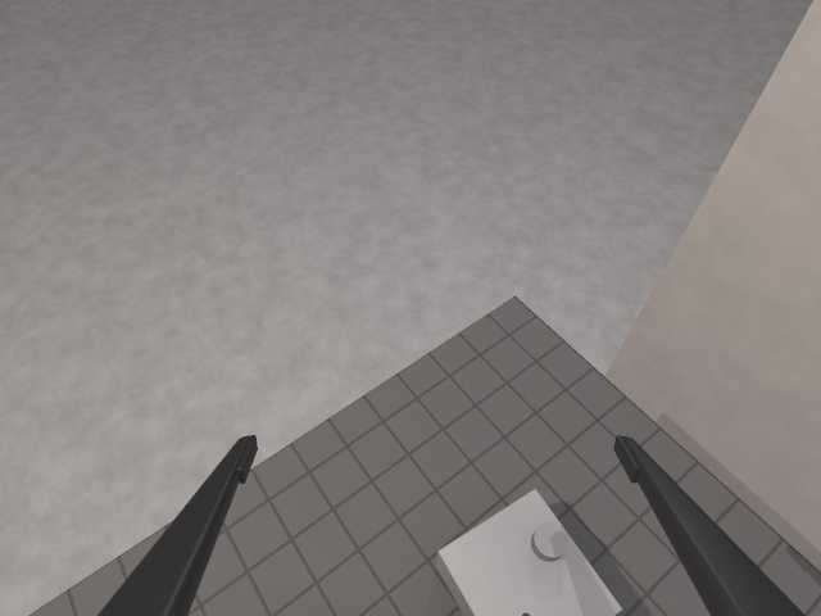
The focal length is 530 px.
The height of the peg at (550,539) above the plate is 0.4 inches.
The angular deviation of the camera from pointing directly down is 37°.
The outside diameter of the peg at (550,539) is 0.7 inches.
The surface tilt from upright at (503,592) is 90°.
